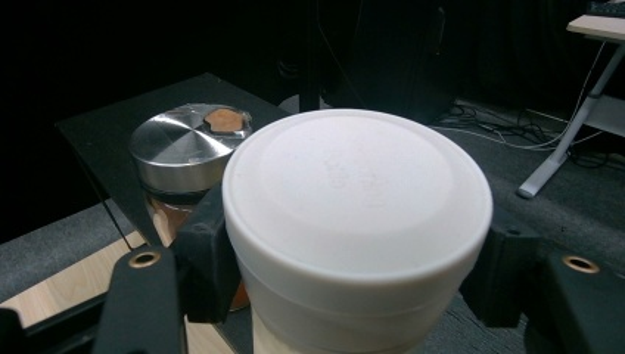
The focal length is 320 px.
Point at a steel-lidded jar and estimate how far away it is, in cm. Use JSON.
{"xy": [187, 146], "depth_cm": 13.5}
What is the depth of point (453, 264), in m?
0.060
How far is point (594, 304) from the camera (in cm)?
5.5
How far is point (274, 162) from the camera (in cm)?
7.7
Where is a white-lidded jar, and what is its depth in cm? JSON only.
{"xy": [357, 198], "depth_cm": 6.9}
